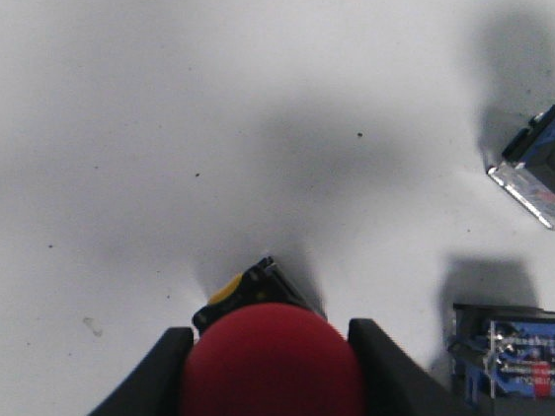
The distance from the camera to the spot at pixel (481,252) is 7.2 inches.
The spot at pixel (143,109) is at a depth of 6.8 inches.
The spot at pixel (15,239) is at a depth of 6.9 inches.
